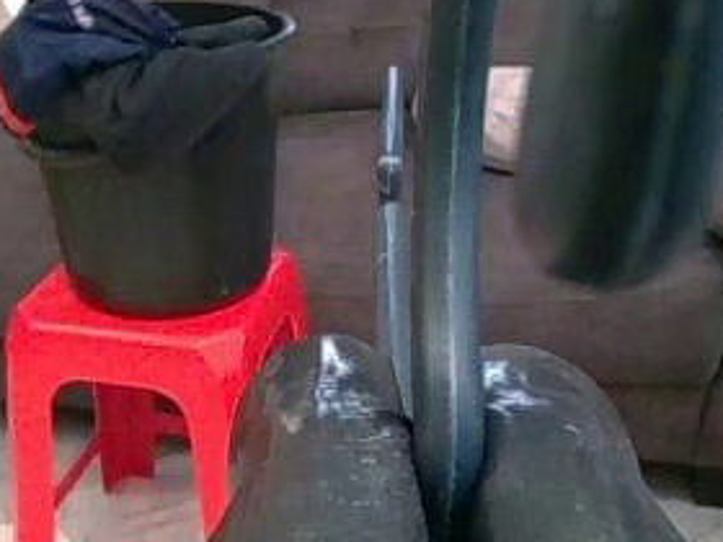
Is point (360, 463) farther from the camera than point (42, 471), or is it the other way around? Answer: point (42, 471)
Which object has the greater depth, point (233, 135) or point (566, 455)? Answer: point (233, 135)
What is the depth value of point (189, 130)? Answer: approx. 1007mm
Verify: point (342, 496) has smaller depth from the camera than point (215, 99). Answer yes or no. Answer: yes
